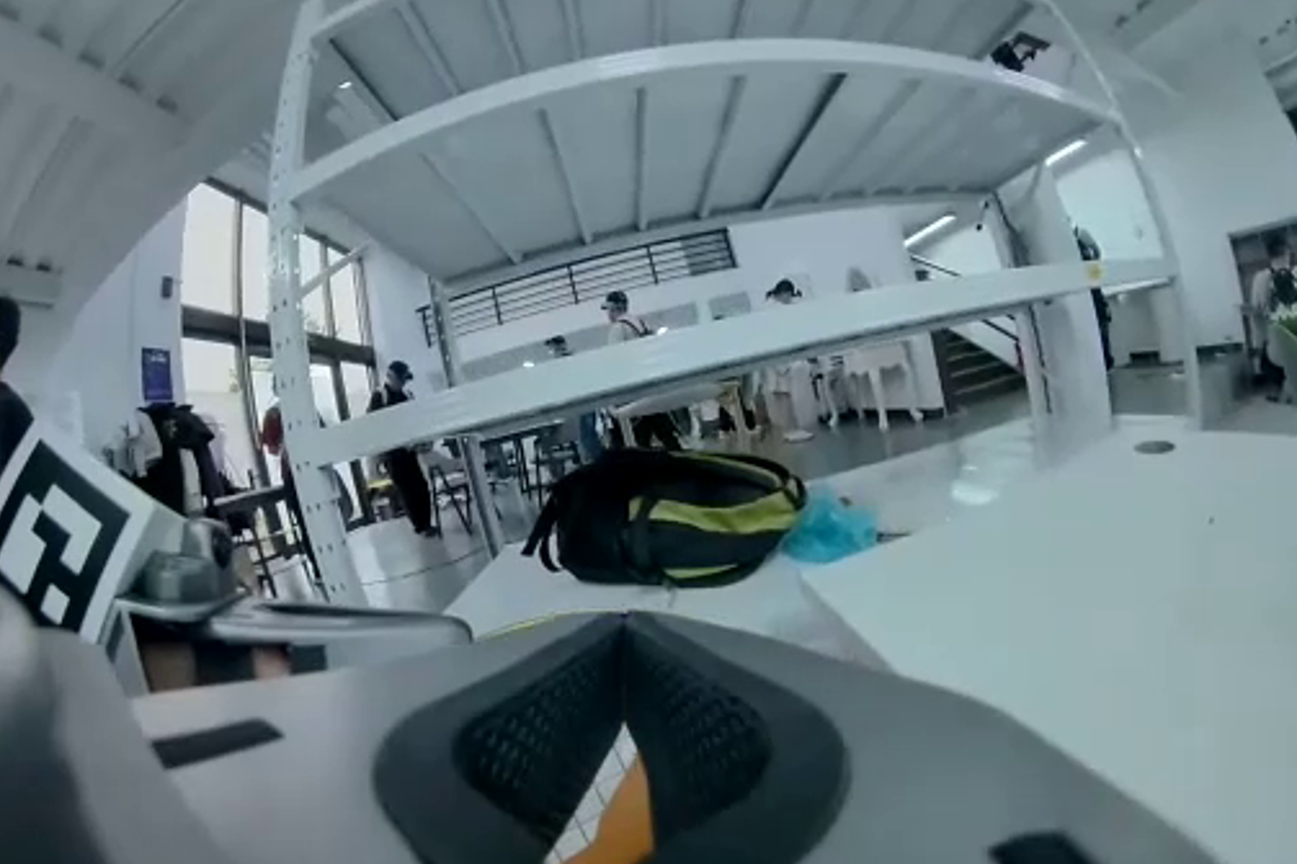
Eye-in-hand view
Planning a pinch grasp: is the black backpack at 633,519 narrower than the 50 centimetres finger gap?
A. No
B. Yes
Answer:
B
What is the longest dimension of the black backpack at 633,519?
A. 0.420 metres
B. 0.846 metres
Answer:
A
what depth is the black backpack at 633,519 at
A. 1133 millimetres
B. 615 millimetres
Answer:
B
